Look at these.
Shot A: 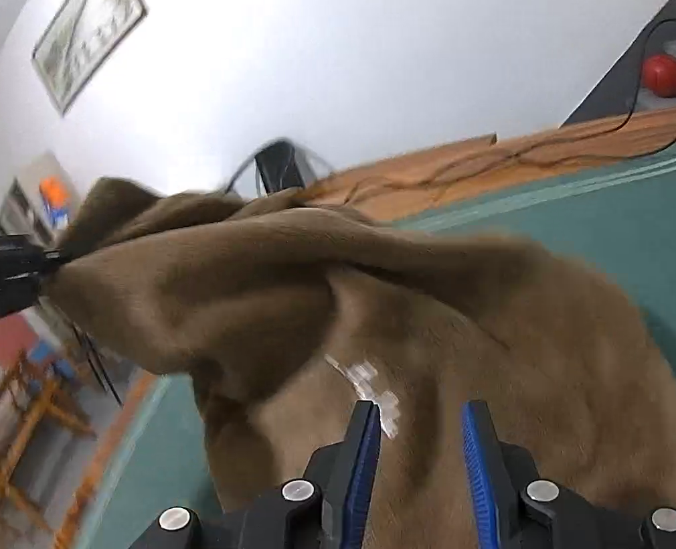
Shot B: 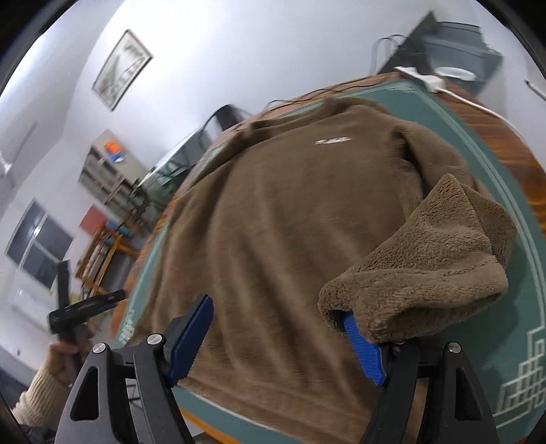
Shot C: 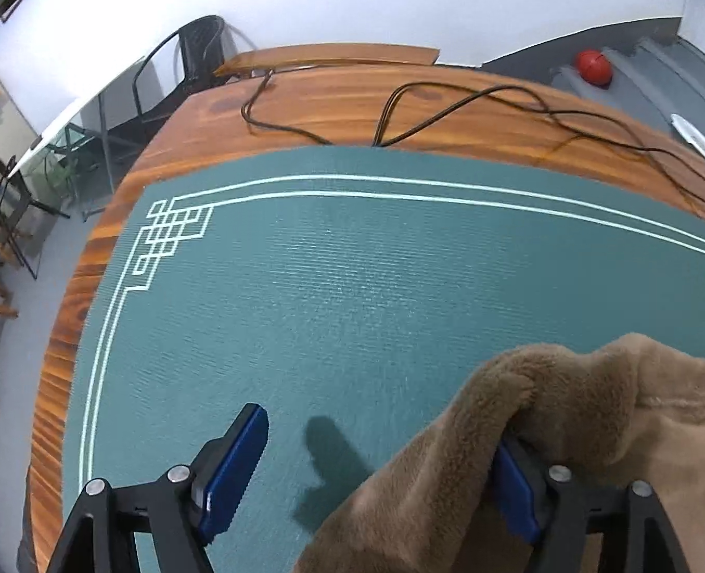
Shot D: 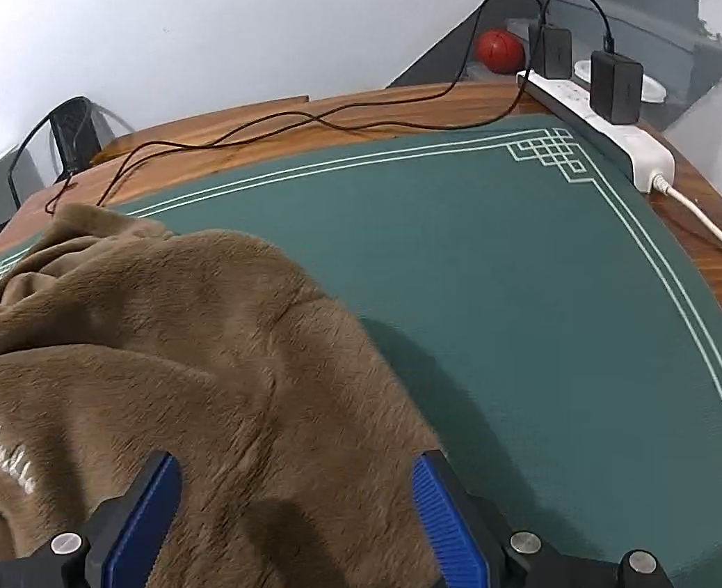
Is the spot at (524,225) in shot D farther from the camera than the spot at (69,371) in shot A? No
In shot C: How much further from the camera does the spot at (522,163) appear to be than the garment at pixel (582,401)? Around 0.12 metres
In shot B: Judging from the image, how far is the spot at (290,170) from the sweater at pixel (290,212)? Around 0.10 metres
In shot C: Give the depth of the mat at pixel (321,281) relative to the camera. Around 0.17 metres
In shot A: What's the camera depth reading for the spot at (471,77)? Around 1.63 metres
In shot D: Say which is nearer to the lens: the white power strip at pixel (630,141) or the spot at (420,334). The spot at (420,334)
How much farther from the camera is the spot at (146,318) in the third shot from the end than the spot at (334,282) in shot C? 0.14 metres
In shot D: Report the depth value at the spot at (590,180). Around 0.33 metres
